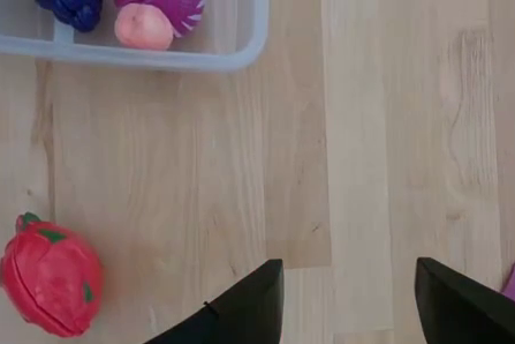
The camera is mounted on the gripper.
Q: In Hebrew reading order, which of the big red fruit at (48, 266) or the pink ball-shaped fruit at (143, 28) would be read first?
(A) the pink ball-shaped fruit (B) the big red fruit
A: A
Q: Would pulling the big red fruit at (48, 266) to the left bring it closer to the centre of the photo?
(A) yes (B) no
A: B
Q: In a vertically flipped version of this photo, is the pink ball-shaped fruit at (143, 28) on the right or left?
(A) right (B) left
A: B
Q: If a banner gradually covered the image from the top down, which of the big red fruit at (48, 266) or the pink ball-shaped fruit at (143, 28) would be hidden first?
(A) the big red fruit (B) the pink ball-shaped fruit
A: B
